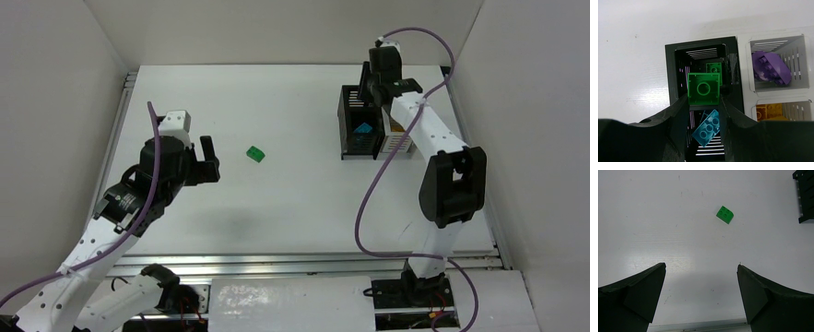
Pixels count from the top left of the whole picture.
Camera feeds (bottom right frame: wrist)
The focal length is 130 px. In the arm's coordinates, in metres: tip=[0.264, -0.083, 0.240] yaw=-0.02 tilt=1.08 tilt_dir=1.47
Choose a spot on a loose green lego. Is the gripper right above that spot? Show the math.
Loose green lego: pixel (725, 215)
Going straight down, the gripper lands at: (691, 273)
Offset right in the image ~ 0.095 m
Offset up in the image ~ 0.171 m
Image right, in the arm's axes = (cos(yaw), sin(yaw)) = (cos(-0.02), sin(-0.02)) = (1.000, -0.020)
Image up, in the arm's axes = (-sin(yaw), cos(yaw)) = (0.020, 1.000)
Move = offset right * image right + offset up * image up = 0.095 * (1.000, -0.020) + 0.171 * (0.020, 1.000) = (0.098, 0.169) m
Target = tip + move = (0.264, -0.083) + (0.098, 0.169) = (0.362, 0.086) m
Distance to move = sqrt(0.098**2 + 0.169**2) = 0.195 m
Lined up (within 0.02 m)? 0.195 >= 0.02, so no
